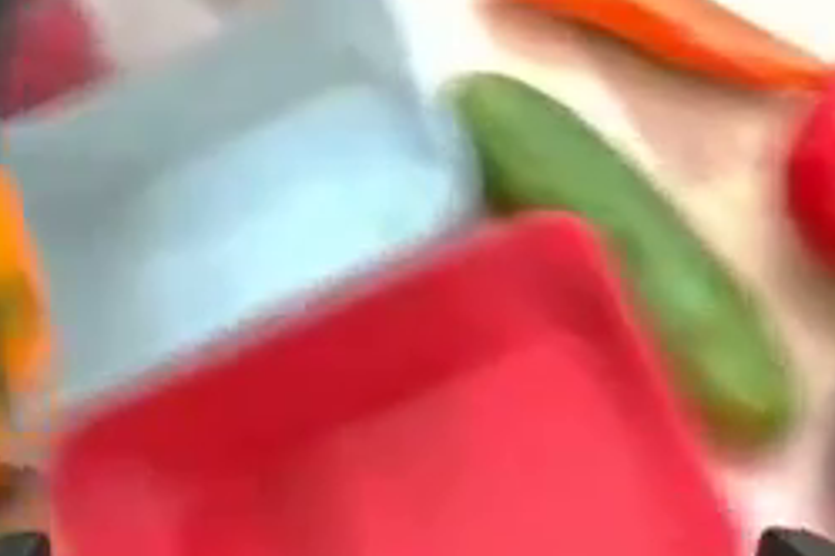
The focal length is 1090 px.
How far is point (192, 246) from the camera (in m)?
0.435
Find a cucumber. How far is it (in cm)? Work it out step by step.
Location: (548, 162)
Edge pixels: (462, 78), (794, 424)
Span in the image = sqrt((794 - 462)^2 + (424 - 78)^2) = 480 px
Physical span ≈ 15.9 cm
Distance from the camera = focal length * physical span / span in the image = 1090 * 15.9 / 480 = 36.1 cm
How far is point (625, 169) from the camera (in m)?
0.342
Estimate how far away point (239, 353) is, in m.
0.334
